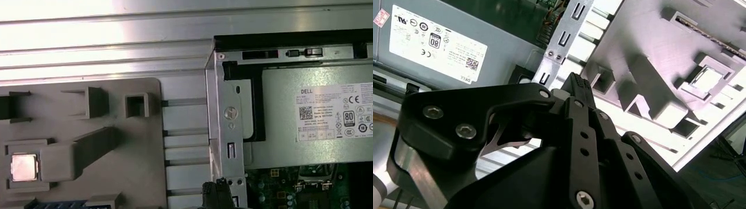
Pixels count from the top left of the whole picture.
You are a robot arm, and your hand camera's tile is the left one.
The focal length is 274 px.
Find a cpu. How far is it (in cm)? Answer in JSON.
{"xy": [24, 167], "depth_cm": 34.1}
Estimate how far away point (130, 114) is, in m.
0.334
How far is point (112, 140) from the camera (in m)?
0.351
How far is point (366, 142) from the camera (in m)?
0.212
